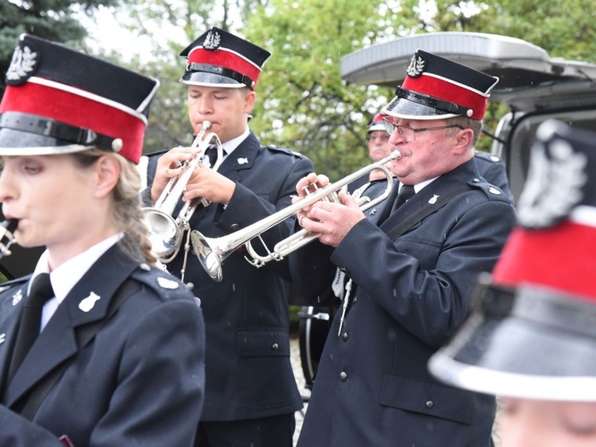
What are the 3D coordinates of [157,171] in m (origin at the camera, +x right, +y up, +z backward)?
(-0.61, 0.23, -4.14)

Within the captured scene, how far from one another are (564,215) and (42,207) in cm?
131

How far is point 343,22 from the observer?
47.7 feet

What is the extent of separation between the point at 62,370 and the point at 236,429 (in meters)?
1.95

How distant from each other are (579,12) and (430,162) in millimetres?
11059

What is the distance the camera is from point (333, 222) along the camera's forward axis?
3.57 meters

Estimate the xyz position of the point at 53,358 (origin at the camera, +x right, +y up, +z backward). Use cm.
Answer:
(-55, -31, -213)

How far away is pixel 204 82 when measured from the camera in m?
4.34

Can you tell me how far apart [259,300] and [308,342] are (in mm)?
2474

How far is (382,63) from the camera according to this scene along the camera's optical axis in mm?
6889

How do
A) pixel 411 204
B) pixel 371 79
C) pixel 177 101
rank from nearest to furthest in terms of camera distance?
pixel 411 204 < pixel 371 79 < pixel 177 101

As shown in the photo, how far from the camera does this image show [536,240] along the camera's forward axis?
1.26 m

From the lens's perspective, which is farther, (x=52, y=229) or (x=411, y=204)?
(x=411, y=204)

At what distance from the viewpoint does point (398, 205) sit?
3.85m

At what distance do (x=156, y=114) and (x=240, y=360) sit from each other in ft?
56.7

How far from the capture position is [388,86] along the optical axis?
7750 millimetres

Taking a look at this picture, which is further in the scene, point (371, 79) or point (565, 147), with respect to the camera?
point (371, 79)

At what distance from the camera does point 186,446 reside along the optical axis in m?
2.13

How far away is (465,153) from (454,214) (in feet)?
1.10

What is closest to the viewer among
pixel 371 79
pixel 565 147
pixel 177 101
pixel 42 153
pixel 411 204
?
pixel 565 147

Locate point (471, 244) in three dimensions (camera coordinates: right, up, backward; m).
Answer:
(0.63, -0.08, -3.44)

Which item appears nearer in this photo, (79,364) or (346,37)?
(79,364)

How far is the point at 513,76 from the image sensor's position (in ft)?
22.3
